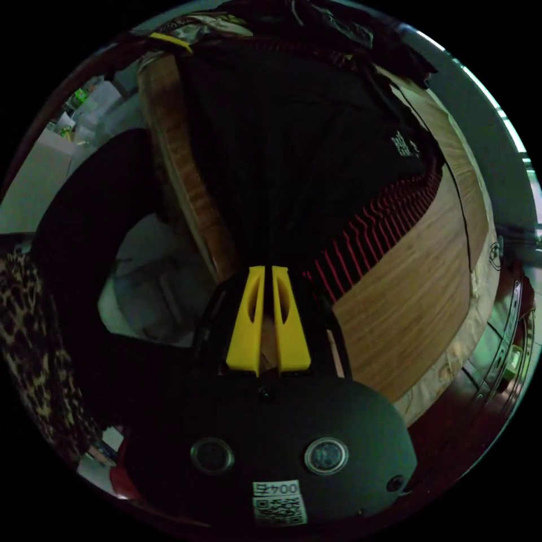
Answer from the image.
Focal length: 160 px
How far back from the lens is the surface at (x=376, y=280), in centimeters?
~26.9 cm

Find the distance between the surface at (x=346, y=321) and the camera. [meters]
~0.271 m

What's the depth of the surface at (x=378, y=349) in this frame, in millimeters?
~295 mm

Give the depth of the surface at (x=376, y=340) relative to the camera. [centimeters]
~29.0 cm

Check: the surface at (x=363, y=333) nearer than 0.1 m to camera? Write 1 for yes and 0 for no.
0

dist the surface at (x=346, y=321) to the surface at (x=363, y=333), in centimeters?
~6.0 cm

